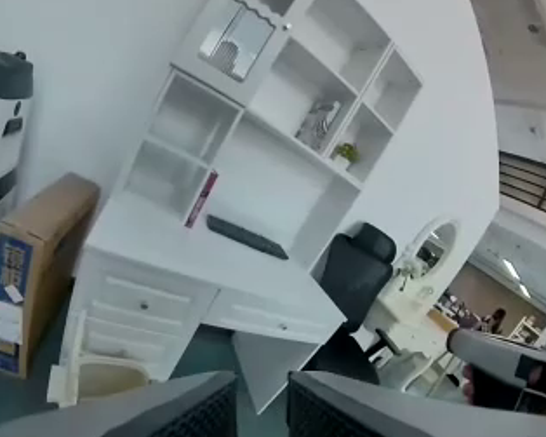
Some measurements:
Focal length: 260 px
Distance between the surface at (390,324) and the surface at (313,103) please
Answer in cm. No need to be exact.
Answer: Approx. 146 centimeters.
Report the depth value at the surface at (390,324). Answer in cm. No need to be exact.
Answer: Approx. 159 centimeters.
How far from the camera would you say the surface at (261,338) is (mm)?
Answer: Approx. 1455 millimeters.
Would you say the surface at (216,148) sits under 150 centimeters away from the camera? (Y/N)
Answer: Y.
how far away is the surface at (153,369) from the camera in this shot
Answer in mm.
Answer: Approx. 809 millimeters.
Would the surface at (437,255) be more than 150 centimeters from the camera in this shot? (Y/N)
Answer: Y.
